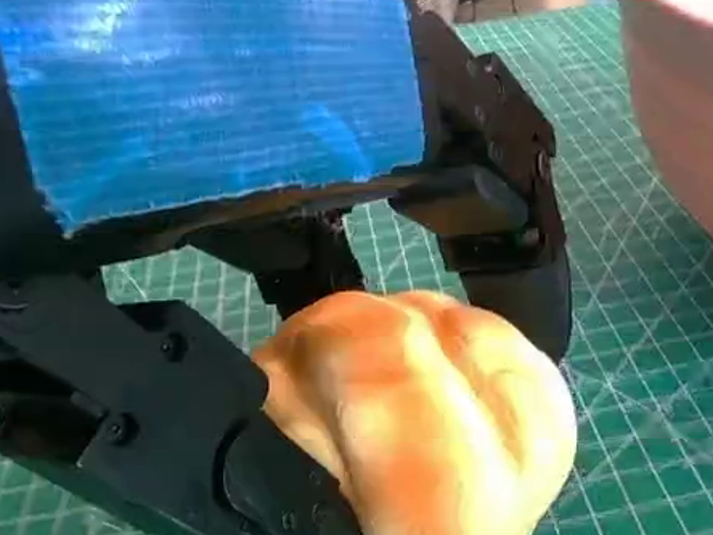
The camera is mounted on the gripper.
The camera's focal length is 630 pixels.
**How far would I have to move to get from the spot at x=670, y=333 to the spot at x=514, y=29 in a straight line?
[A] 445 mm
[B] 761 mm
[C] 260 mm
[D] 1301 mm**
[C]

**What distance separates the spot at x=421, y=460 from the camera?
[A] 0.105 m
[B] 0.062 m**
[A]

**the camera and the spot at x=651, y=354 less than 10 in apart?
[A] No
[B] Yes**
[B]

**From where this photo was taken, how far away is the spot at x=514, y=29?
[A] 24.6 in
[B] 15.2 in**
[B]

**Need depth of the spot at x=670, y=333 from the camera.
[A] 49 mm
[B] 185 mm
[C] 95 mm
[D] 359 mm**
[B]

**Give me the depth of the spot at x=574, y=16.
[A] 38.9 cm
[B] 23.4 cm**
[A]

